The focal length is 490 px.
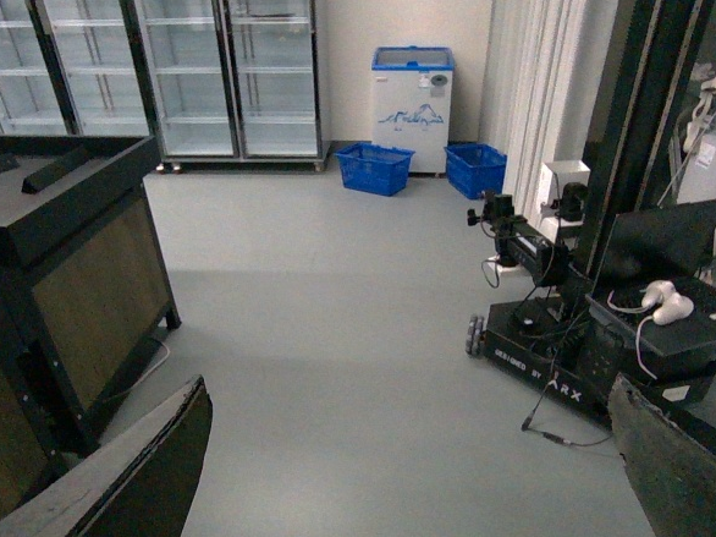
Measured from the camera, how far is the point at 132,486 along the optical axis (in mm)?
74

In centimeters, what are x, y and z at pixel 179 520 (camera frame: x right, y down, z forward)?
(-3.2, 4.6, 8.6)

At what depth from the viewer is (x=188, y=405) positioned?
3.47 inches

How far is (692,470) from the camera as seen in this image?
77mm

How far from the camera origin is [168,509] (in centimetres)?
8.5

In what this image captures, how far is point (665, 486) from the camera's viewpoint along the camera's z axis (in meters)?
0.083

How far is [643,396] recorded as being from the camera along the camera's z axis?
90 mm

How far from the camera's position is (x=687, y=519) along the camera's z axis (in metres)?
0.079

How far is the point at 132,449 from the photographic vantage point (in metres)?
0.075

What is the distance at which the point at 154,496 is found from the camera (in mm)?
82
